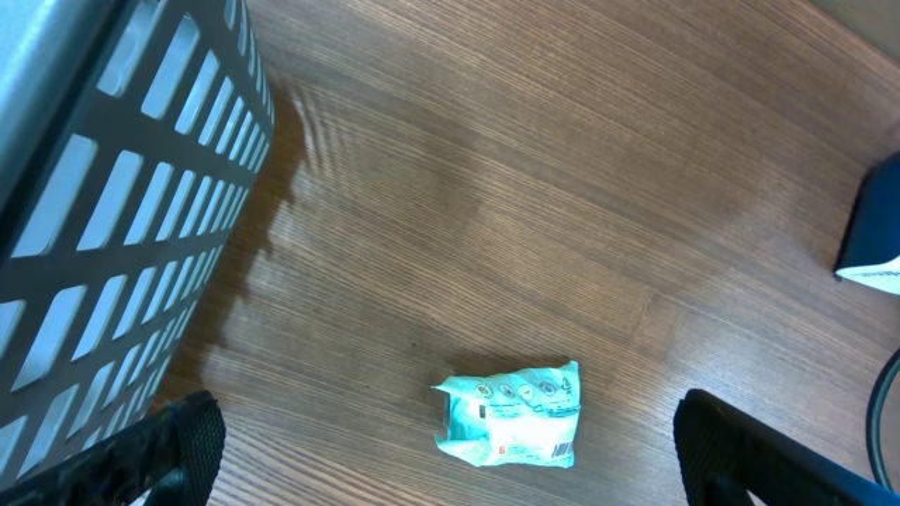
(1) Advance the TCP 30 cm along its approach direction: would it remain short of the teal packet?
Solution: No.
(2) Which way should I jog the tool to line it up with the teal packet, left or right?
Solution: Right.
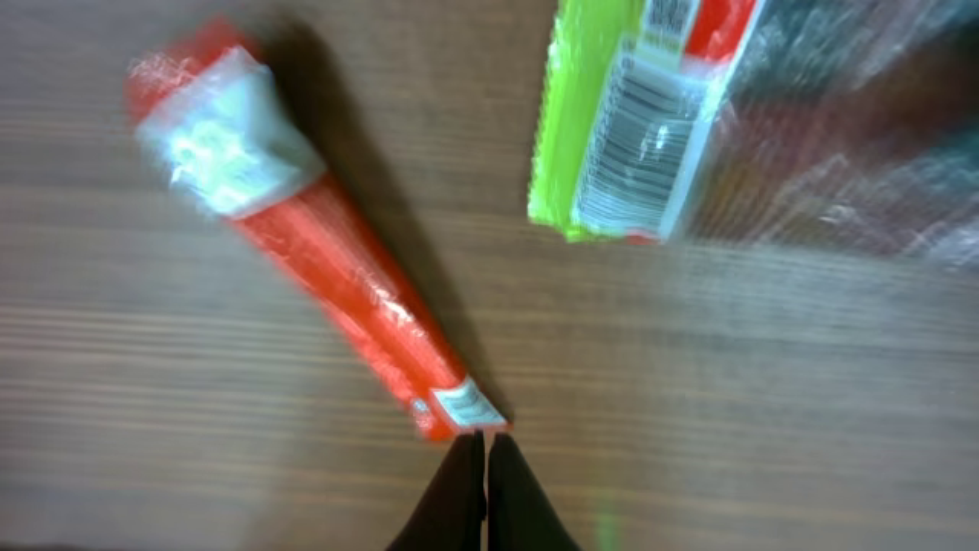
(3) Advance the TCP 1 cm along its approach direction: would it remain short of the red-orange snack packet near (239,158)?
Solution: Yes.
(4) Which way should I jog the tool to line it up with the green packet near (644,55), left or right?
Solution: Right.
